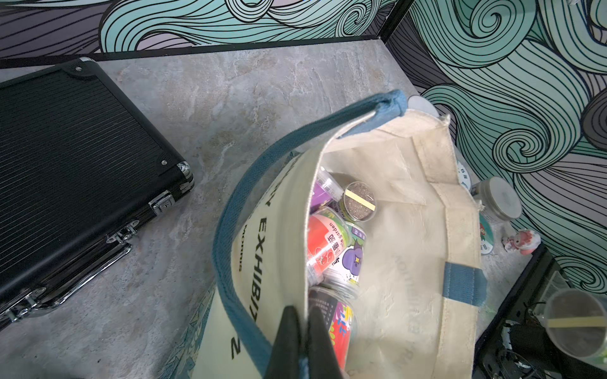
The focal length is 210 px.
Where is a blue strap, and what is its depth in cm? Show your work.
Pixel: (464, 285)
Endpoints: (460, 301), (468, 266)
Span in pixels = √((468 − 460)² + (301 − 266)²) = 36 px
Real span ≈ 4.3 cm
Distance from the camera = focal length × real span / span in pixels = 210 × 4.3 / 36 = 25.1 cm
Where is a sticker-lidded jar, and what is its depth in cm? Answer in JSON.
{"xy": [336, 308], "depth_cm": 22.4}
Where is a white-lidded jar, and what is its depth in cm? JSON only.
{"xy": [494, 191], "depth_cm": 41.5}
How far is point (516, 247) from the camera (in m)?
0.495
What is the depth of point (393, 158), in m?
0.266
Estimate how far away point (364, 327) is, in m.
0.295
